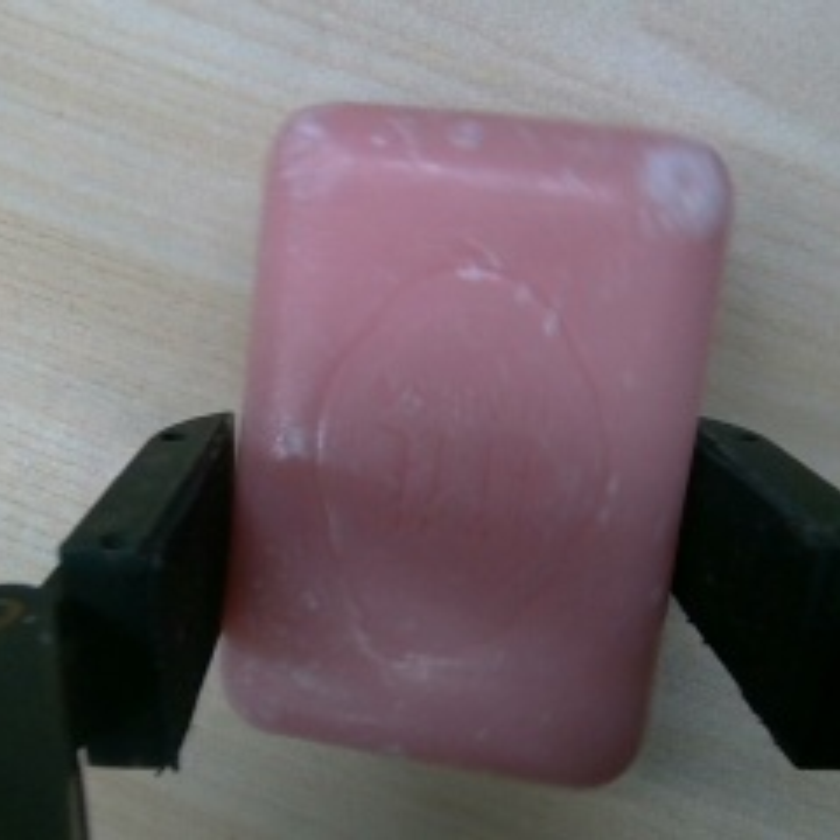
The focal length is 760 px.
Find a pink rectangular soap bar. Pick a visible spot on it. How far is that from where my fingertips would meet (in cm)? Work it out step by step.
Where the fingertips would meet: pixel (443, 463), depth ≈ 11.2 cm
Pink rectangular soap bar: pixel (495, 246), depth ≈ 7.8 cm
Ahead = object depth − fingertip depth = 7.8 − 11.2 = -3.4 cm
Right of the fingertips ≈ 0.3 cm
Down from the fingertips ≈ -2.4 cm
Distance = √(ahead² + right² + down²) = √((-3.4)² + 0.3² + (-2.4)²) = 4.2 cm
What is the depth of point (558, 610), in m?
0.08
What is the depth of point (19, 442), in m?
0.12
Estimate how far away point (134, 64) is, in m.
0.11
